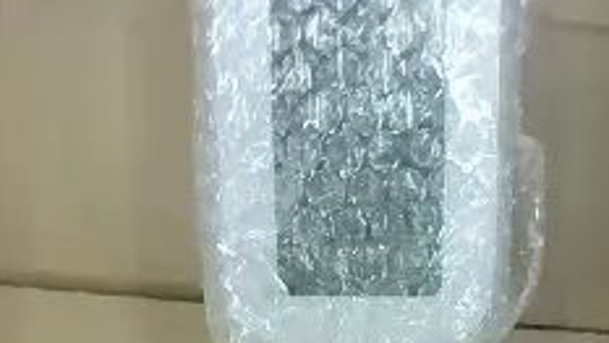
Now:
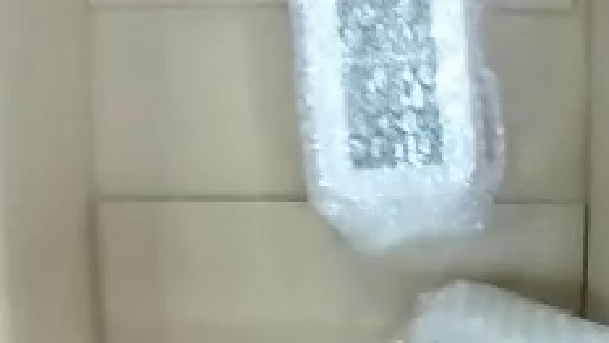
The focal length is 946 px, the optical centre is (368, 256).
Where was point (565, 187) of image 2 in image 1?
out of view
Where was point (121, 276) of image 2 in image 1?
out of view
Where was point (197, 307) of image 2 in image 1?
out of view
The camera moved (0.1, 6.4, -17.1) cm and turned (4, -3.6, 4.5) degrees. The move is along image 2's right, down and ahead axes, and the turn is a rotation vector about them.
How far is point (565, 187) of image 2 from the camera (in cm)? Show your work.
In image 1: out of view, so can't triangulate
Estimated depth ~ 44.9 cm
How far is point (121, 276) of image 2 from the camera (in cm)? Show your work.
In image 1: out of view, so can't triangulate
Estimated depth ~ 47.2 cm
